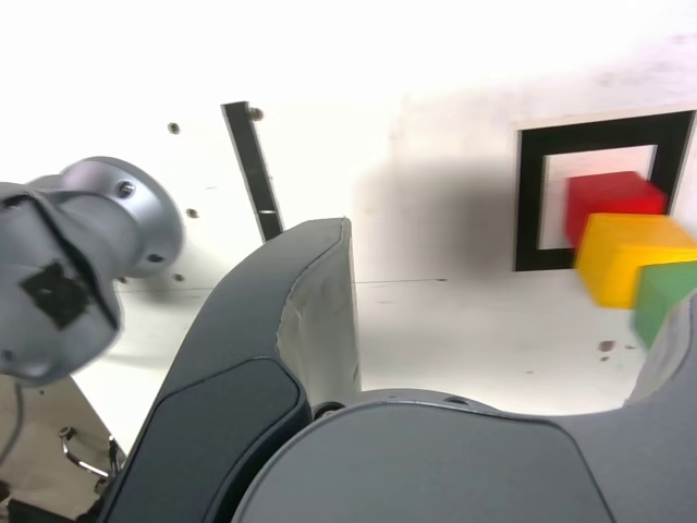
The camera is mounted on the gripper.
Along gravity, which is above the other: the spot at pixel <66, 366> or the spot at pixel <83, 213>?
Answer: the spot at pixel <66, 366>
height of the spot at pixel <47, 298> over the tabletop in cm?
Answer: approximately 11 cm
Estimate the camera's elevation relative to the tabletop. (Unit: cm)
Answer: approximately 28 cm
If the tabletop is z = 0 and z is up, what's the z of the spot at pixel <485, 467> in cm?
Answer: approximately 25 cm
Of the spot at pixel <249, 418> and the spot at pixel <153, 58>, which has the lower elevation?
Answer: the spot at pixel <153, 58>
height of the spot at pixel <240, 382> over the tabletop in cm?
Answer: approximately 24 cm
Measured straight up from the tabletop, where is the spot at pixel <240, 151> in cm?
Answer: approximately 0 cm
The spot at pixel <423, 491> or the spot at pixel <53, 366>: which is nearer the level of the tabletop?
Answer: the spot at pixel <53, 366>
